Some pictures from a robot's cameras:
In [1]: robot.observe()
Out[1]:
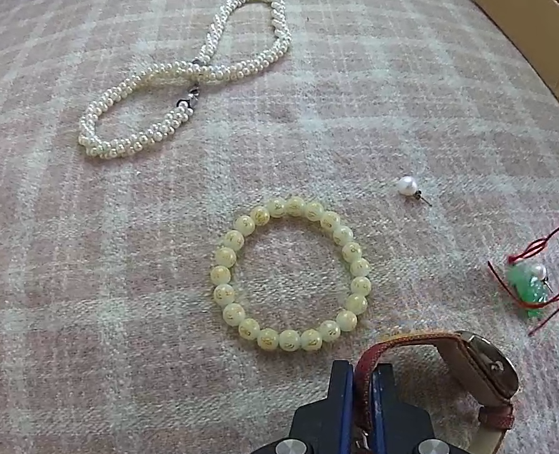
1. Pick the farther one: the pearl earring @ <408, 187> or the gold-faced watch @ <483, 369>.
pearl earring
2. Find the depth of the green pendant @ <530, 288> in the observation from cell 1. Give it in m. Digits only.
0.140
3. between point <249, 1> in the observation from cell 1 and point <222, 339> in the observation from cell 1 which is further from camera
point <249, 1> in the observation from cell 1
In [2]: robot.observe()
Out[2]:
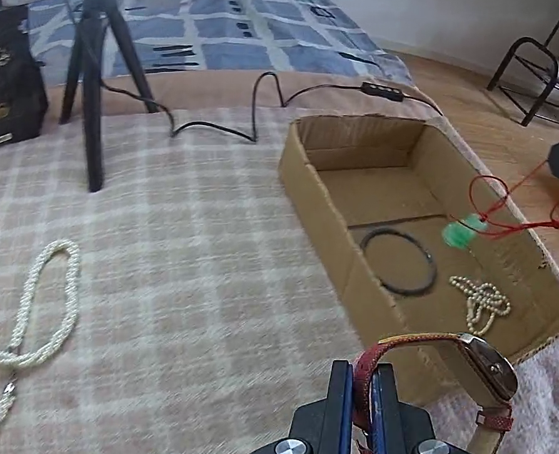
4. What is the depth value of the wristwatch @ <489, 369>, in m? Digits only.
0.110
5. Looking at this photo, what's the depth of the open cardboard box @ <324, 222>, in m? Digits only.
0.284
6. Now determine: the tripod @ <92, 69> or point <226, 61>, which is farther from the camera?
point <226, 61>
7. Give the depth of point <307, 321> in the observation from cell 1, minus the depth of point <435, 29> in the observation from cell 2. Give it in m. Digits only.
-1.491
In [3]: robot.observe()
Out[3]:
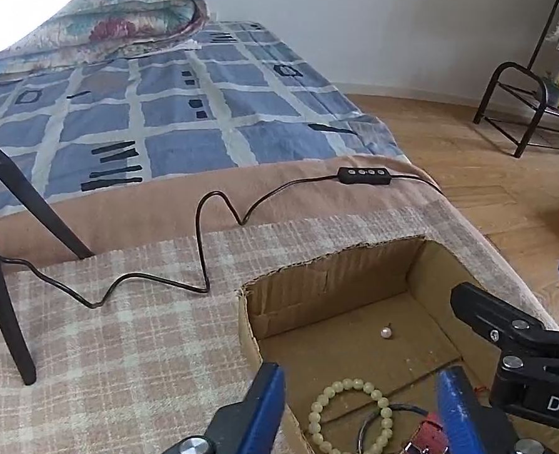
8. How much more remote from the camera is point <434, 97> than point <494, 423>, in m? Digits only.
1.723
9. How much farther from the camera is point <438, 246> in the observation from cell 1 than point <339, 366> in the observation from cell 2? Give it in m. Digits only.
0.042
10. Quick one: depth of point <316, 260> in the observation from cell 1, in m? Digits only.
0.148
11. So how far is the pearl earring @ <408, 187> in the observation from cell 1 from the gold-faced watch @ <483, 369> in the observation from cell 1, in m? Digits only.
0.085
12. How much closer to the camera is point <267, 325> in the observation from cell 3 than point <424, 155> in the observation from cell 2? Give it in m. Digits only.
0.124
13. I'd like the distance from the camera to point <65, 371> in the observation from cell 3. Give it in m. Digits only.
0.241
